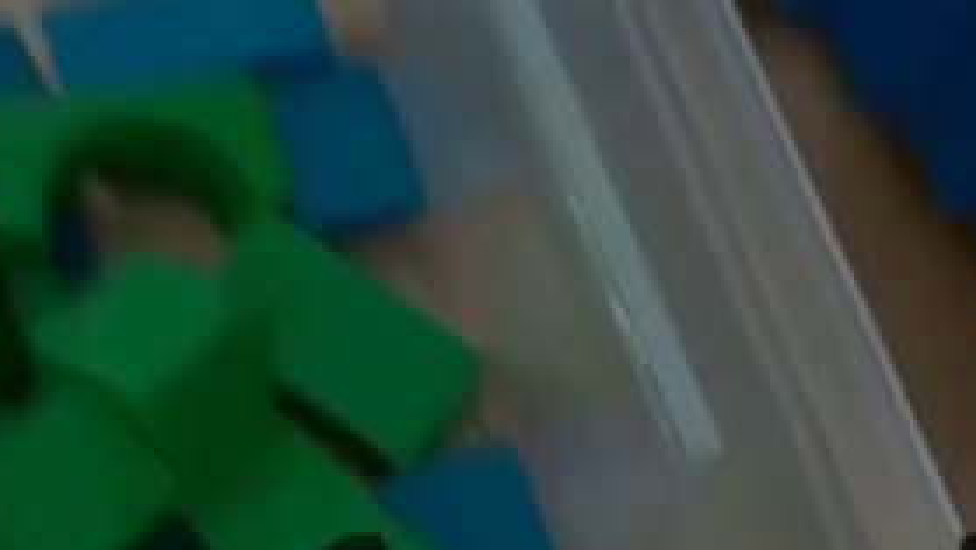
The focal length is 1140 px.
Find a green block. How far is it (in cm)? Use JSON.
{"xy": [376, 366], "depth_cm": 23.5}
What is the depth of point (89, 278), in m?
0.245
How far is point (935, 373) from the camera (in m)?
0.289
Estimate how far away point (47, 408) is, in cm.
20.7
